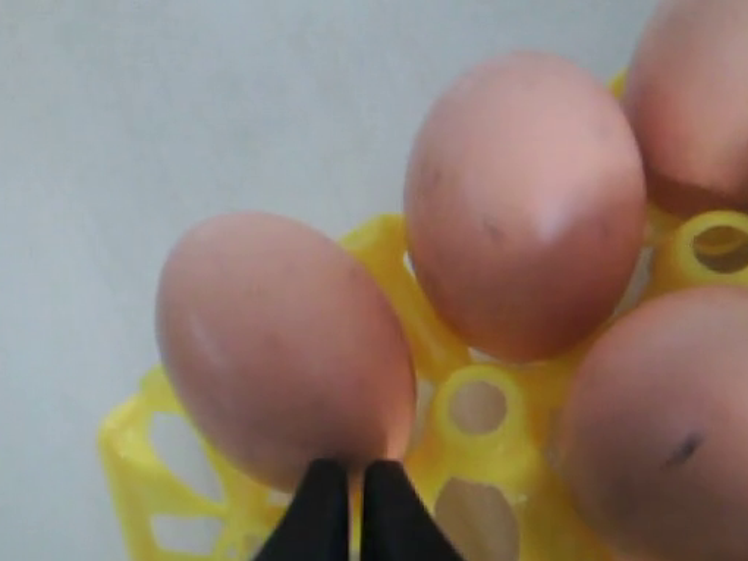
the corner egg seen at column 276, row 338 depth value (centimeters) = 11.1
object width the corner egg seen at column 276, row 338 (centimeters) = 3.9
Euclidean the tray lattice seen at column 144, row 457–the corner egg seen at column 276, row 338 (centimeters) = 6.4
